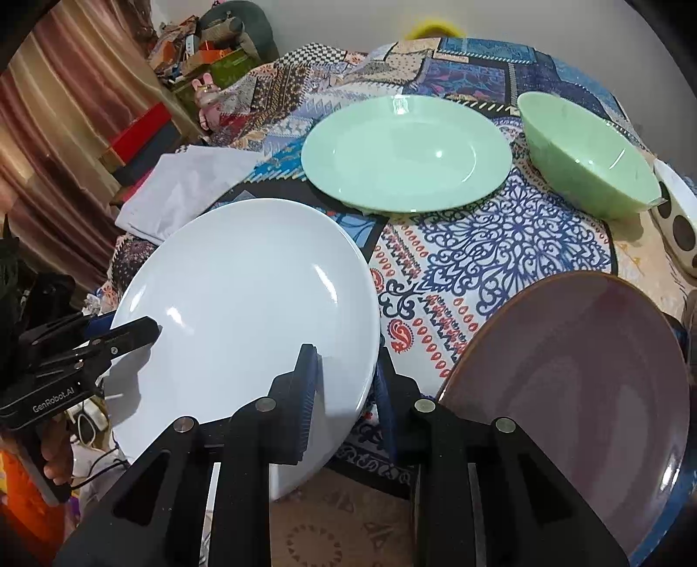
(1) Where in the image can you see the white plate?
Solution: <244, 305>
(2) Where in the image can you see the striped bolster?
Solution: Not in this picture
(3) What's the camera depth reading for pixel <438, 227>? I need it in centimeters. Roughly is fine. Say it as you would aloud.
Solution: Seventeen centimetres
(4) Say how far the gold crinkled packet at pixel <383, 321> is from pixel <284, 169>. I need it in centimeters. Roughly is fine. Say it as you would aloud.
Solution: No gold crinkled packet in this image
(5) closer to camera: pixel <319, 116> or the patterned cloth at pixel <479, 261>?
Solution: The patterned cloth at pixel <479, 261>
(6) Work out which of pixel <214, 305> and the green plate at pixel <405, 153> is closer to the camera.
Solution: Pixel <214, 305>
